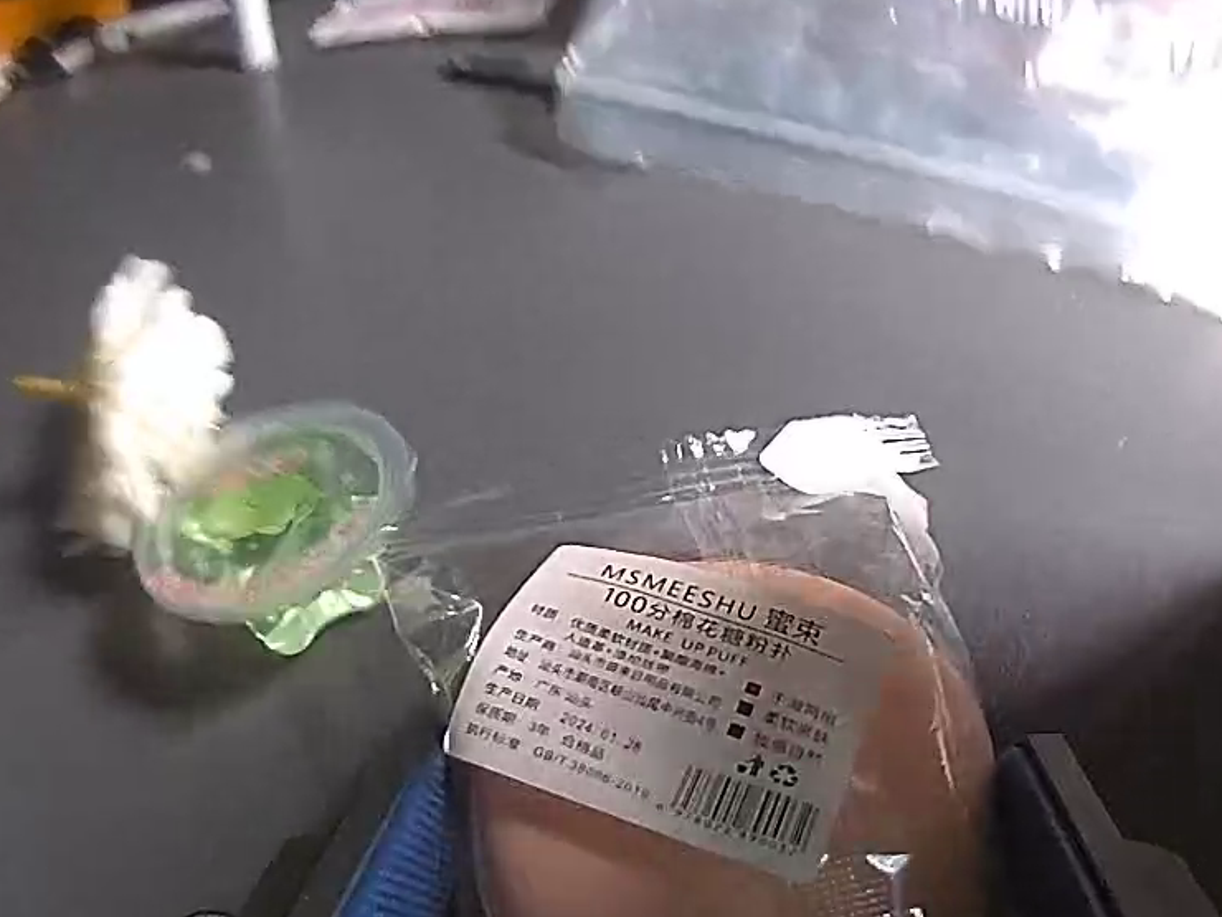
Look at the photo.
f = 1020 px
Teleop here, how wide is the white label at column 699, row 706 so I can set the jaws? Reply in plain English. For the white label at column 699, row 706, the width is 4.5 cm.
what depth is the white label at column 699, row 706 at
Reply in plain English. Along the camera's viewing axis, the white label at column 699, row 706 is 11.3 cm out.
